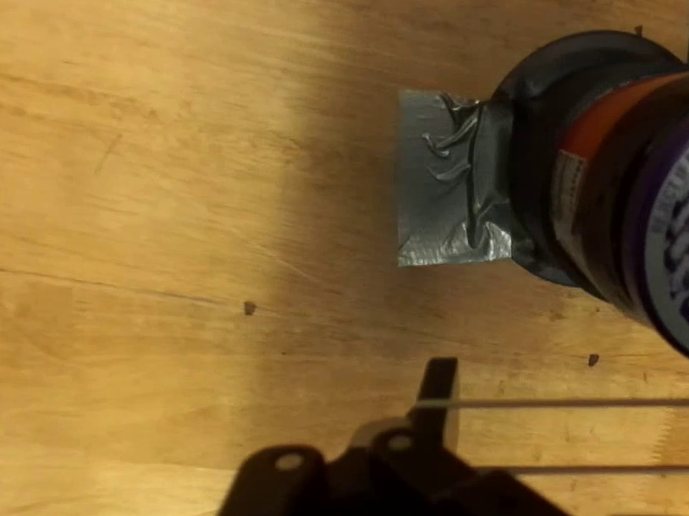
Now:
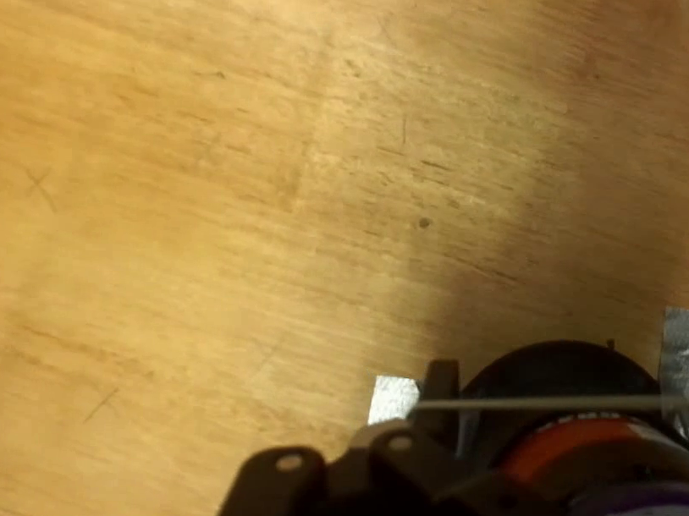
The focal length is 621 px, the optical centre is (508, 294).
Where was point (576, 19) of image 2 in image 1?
out of view
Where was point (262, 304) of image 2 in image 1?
[259, 20]
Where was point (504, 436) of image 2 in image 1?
[556, 115]
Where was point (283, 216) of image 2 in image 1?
out of view
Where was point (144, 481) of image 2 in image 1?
[177, 230]
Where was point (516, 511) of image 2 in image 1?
on the gripper
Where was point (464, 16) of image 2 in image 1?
out of view
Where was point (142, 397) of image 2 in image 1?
[151, 140]
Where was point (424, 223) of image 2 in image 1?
out of view
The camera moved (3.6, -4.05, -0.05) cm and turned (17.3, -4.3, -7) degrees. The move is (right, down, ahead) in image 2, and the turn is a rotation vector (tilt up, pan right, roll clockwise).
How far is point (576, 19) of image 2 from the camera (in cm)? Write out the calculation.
In image 1: out of view, so can't triangulate
Estimated depth ~ 25.8 cm
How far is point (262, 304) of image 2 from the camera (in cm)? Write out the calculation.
In image 1: (259, 20)
Lens distortion: small
Without the rotation = (259, 20) rotated by (-17.3, 4.3, 7) degrees = (350, 205)
Parallax in y = 205 - 304 = -99 px
Pixels from centre = 205 - 294 = -89 px
Depth = (focal length * move down - pixels from centre * move ahead) / parallax = (621 * (-4.05) - (-89) * (-0.05)) / (-99) = (-2515.05 - 4.45) / (-99) = -2519.5 / (-99) = 25.4 cm
